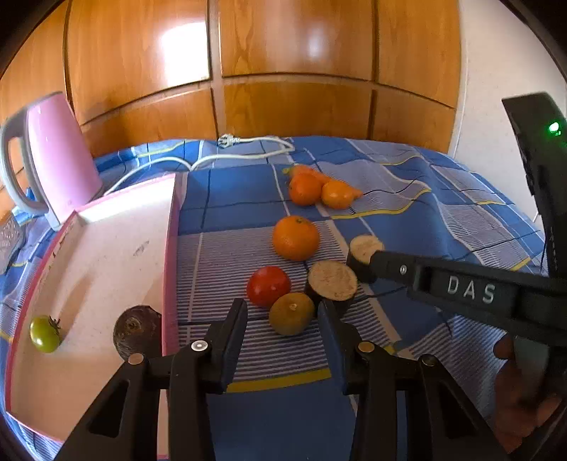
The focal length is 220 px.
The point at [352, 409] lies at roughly 9 centimetres from the camera.
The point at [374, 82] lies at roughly 40 centimetres from the camera.
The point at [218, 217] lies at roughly 23 centimetres from the camera.
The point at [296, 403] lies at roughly 10 centimetres from the camera.
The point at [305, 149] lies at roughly 38 centimetres from the camera.
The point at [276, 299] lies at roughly 14 centimetres from the camera.
